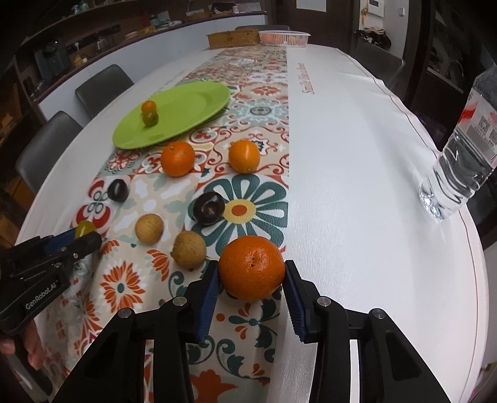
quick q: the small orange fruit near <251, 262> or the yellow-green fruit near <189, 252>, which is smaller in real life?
The yellow-green fruit.
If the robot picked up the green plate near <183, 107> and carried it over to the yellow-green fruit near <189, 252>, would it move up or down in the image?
Down.
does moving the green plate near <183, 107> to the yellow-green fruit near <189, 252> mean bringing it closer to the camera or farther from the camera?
Closer.
